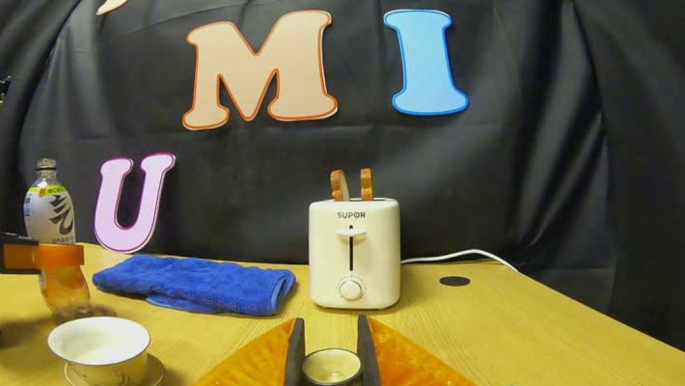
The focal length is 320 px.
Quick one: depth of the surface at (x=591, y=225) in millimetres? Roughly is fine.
about 477 millimetres
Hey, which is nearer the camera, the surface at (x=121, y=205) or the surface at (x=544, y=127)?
the surface at (x=544, y=127)
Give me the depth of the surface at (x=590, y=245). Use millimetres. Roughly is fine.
about 478 millimetres
